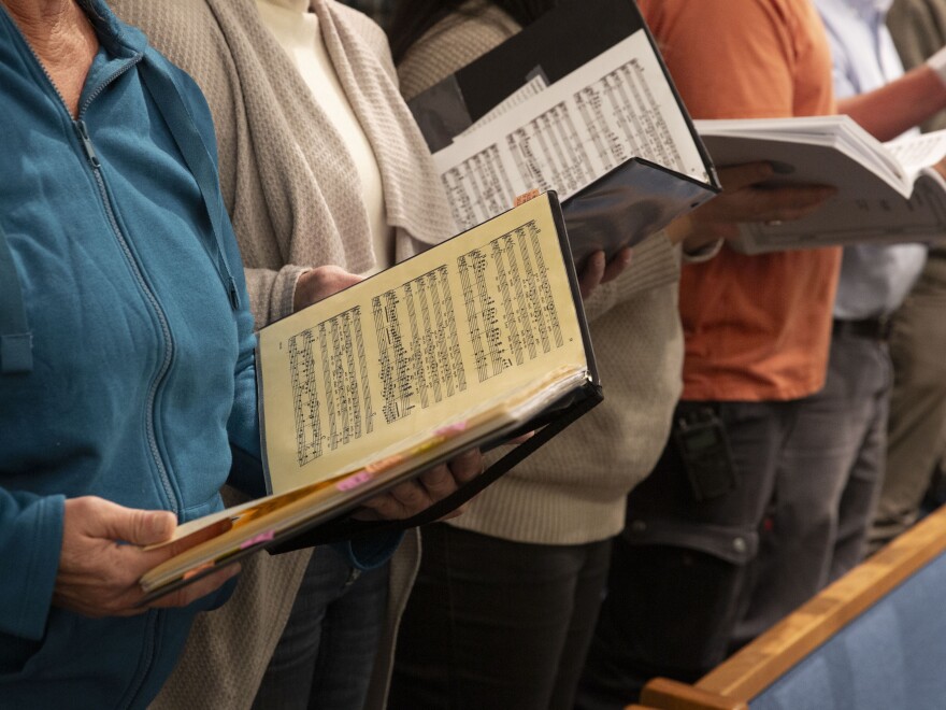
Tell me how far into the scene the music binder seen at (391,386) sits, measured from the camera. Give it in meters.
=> approximately 1.156 meters
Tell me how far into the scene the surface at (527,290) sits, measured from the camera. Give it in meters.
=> approximately 1.130 meters
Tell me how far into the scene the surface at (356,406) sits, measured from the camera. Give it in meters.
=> approximately 1.170 meters
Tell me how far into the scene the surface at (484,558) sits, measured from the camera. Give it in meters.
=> approximately 1.642 meters
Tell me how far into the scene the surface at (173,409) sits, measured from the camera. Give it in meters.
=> approximately 1.148 meters
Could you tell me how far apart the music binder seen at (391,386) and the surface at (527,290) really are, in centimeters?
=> approximately 11.4 centimeters
